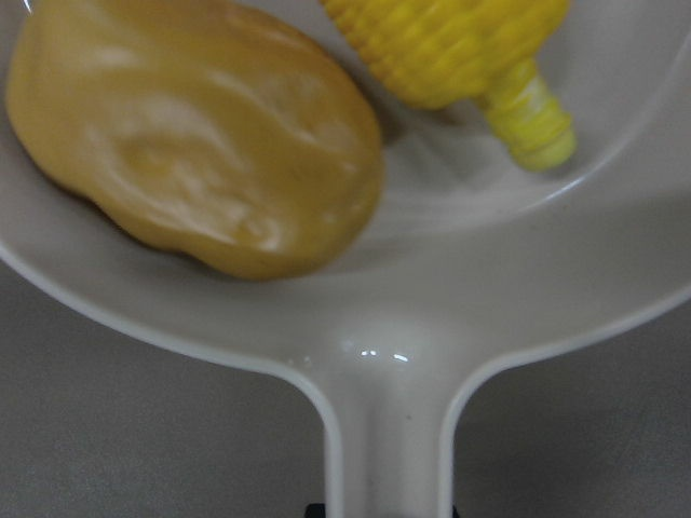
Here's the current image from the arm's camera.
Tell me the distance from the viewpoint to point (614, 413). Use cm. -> 22 cm
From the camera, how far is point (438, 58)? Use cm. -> 11 cm
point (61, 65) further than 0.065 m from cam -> yes
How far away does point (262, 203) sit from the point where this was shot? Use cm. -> 13 cm
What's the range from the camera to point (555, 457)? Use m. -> 0.22 m
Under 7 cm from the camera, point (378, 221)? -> no
